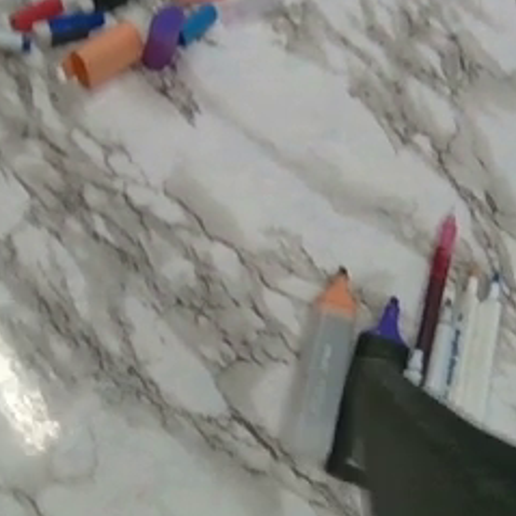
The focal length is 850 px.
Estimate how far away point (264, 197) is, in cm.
46.5
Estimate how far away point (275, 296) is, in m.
0.444
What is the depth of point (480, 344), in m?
0.445
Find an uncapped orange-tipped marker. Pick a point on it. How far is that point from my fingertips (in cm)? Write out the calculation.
Where the fingertips would meet: at (158, 382), depth ≈ 14.9 cm
Uncapped orange-tipped marker: at (324, 361), depth ≈ 42.1 cm
Forward = object depth − fingertip depth = 42.1 − 14.9 = 27.2 cm
Right of the fingertips ≈ 7.1 cm
Down from the fingertips ≈ 2.6 cm
Total distance = √(forward² + right² + down²) = √(27.2² + 7.1² + 2.6²) = 28.2 cm
